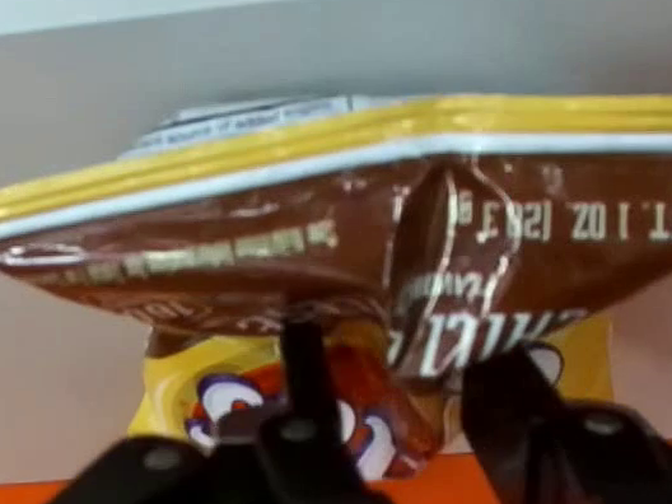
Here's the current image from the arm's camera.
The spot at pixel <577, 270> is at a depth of 13.7 centimetres.
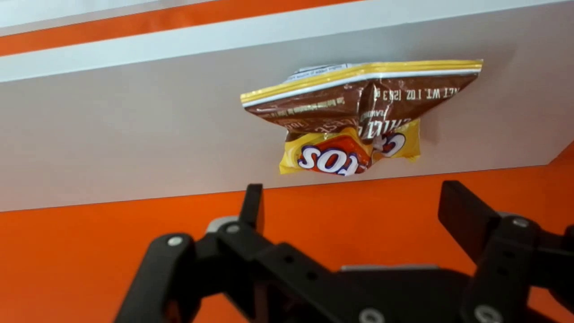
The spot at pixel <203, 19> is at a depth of 58.4 centimetres.
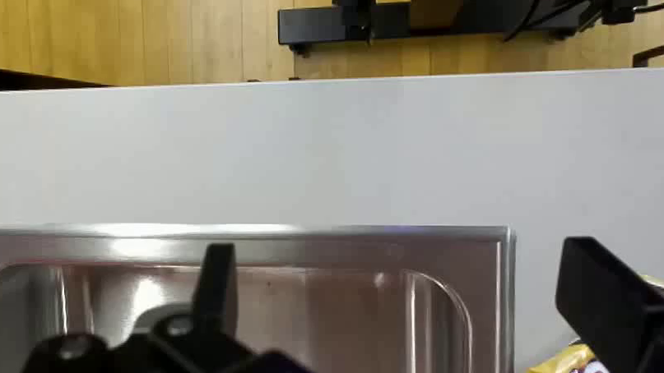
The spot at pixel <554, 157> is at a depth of 44.5 centimetres.
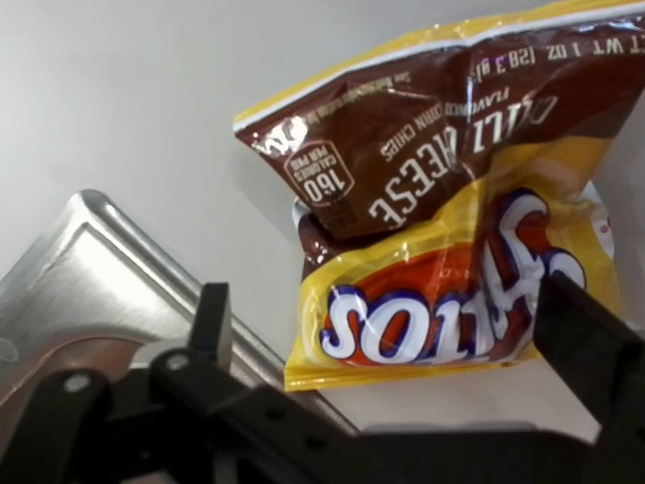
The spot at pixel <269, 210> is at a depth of 20.8 centimetres.
